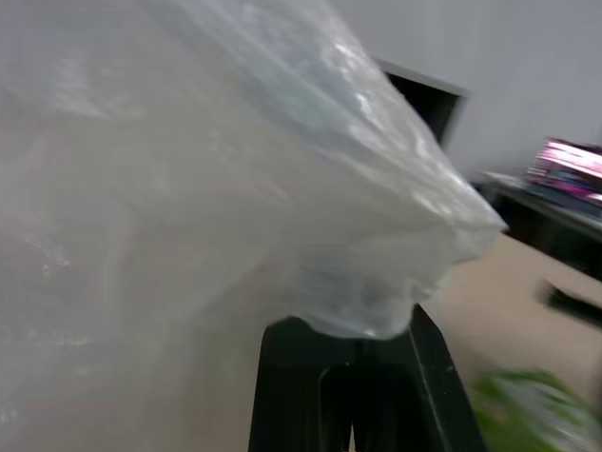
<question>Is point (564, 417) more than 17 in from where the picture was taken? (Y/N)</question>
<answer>N</answer>
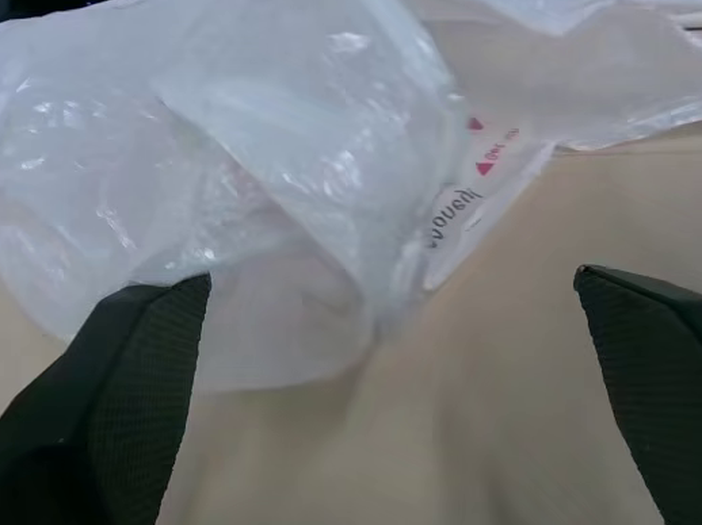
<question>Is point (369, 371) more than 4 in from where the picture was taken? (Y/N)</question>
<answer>Y</answer>
